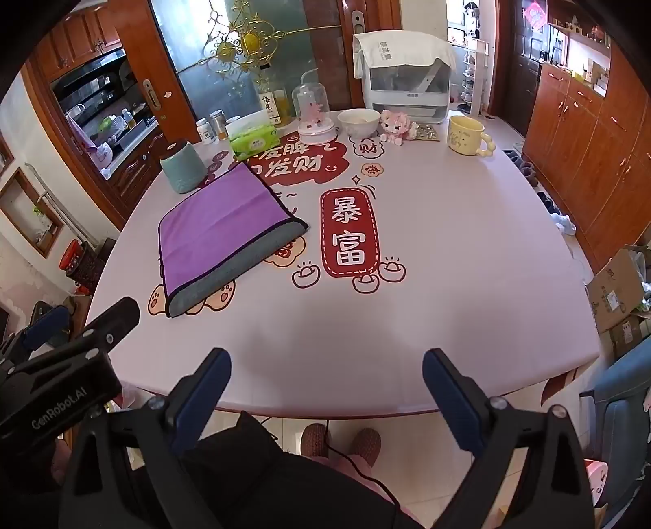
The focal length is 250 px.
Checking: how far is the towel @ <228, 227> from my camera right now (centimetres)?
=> The camera is 47.1 cm from the towel @ <228, 227>.
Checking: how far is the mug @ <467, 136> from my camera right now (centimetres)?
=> The camera is 45.8 cm from the mug @ <467, 136>.
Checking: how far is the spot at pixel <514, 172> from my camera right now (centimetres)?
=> The camera is 46.4 cm from the spot at pixel <514, 172>.
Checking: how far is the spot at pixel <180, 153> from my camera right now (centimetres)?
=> The camera is 49.7 cm from the spot at pixel <180, 153>.
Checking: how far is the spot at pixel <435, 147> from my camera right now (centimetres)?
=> The camera is 53.8 cm from the spot at pixel <435, 147>.
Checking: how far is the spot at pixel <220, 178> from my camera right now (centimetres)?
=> The camera is 58.1 cm from the spot at pixel <220, 178>.
